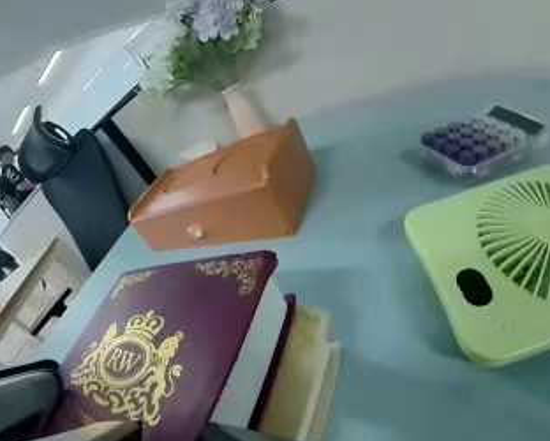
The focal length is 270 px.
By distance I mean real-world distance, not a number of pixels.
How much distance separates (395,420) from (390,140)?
0.374 m

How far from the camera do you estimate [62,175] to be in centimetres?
69.0

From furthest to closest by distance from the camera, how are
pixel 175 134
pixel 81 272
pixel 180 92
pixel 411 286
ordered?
pixel 81 272
pixel 175 134
pixel 180 92
pixel 411 286

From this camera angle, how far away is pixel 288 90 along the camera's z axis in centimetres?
58.8

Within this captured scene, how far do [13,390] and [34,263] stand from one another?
1.345 meters

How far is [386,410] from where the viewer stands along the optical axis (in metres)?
0.150

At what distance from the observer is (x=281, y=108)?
0.616m

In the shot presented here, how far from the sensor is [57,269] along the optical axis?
3.470 ft

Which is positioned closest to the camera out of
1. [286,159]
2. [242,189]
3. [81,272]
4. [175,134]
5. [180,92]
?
[242,189]

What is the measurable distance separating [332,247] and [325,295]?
0.196ft

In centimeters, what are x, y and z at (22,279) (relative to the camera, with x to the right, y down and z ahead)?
(-116.4, 21.5, 84.8)

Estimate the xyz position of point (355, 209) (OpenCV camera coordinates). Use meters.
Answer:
(0.089, -0.014, 0.319)

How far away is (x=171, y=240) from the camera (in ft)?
1.234

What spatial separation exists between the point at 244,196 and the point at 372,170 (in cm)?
18.1

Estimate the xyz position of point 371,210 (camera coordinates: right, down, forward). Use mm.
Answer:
(103, -12, 307)

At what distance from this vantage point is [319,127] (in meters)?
0.563

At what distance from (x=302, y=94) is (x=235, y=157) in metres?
0.311

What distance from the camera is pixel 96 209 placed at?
2.249ft

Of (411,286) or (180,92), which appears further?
(180,92)

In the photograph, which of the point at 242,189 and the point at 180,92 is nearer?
the point at 242,189

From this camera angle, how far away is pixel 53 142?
1.897ft

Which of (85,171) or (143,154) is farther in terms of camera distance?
(143,154)

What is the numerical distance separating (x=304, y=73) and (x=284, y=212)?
39.3 centimetres
